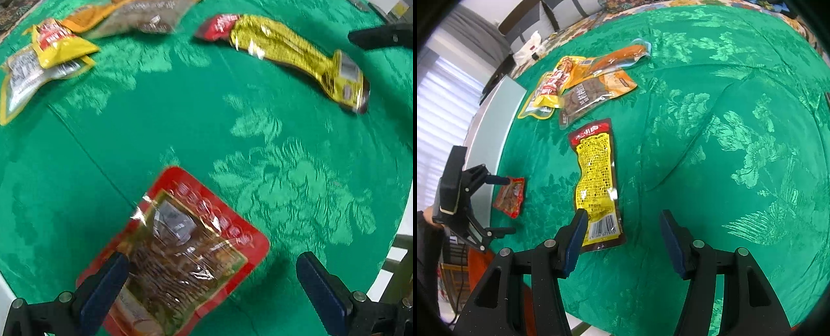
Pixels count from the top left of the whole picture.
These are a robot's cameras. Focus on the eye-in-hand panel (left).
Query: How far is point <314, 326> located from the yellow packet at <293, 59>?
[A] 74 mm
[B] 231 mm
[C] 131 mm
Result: [B] 231 mm
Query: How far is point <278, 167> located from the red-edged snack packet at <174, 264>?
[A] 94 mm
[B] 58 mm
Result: [A] 94 mm
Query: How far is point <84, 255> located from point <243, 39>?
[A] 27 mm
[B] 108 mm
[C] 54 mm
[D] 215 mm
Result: [D] 215 mm
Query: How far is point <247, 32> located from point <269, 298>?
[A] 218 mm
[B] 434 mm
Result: [A] 218 mm
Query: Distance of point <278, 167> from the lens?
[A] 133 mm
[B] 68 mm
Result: [A] 133 mm
